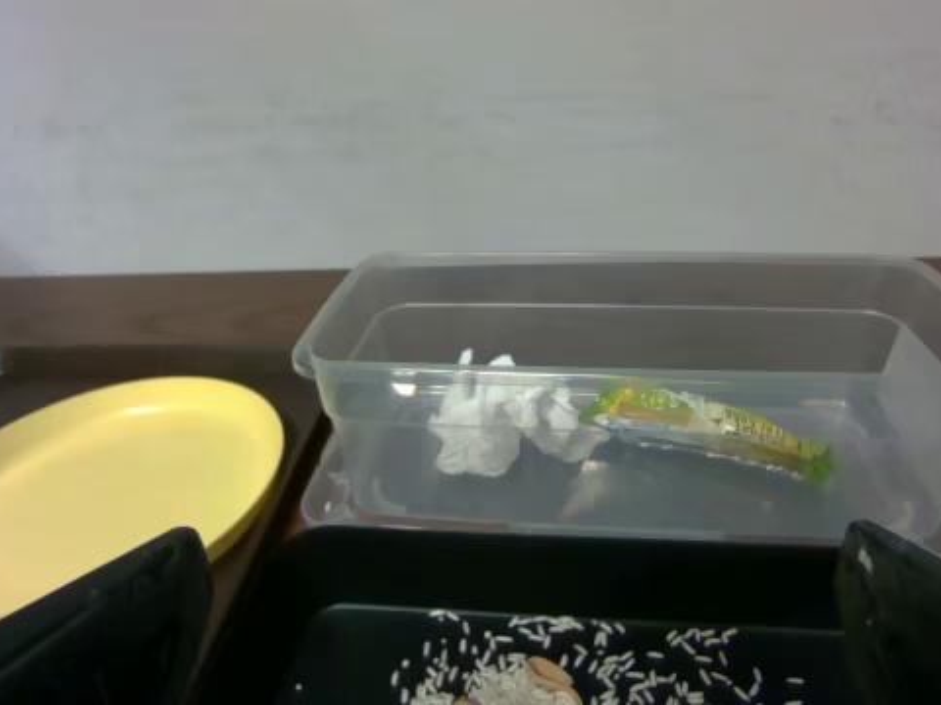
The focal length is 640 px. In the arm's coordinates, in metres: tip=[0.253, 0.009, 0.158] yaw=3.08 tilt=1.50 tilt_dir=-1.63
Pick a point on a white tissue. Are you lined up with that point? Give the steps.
White tissue: pixel (491, 412)
Where the gripper would land if lowered vertically: below the image
Gap right in the image ≈ -0.013 m
Gap up in the image ≈ 0.171 m
Image right, in the arm's axes = (cos(yaw), sin(yaw)) = (cos(3.08), sin(3.08)) = (-0.998, 0.062)
Image up, in the arm's axes = (-sin(yaw), cos(yaw)) = (-0.062, -0.998)
Move = gap right × image right + gap up × image up = -0.013 × (-0.998, 0.062) + 0.171 × (-0.062, -0.998) = (0.002, -0.171) m
Goal = tip + move = (0.253, 0.009) + (0.002, -0.171) = (0.255, -0.162) m
Distance to move = √(0.002² + (-0.171)²) = 0.171 m
Lined up (within 0.02 m)? 0.171 ≥ 0.02, so no
